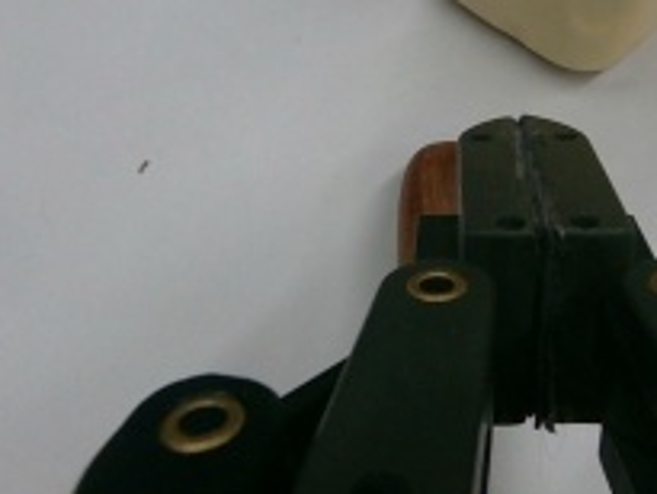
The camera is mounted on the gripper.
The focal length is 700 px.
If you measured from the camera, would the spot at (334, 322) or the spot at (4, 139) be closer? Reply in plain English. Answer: Should be the spot at (334, 322).
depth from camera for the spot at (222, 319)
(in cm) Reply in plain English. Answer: 19.8 cm.
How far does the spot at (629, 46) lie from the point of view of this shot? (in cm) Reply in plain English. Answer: Its depth is about 20.9 cm.
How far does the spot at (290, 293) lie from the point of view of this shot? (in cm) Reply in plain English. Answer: About 19.9 cm from the camera.
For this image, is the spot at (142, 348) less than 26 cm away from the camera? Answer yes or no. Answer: Yes.
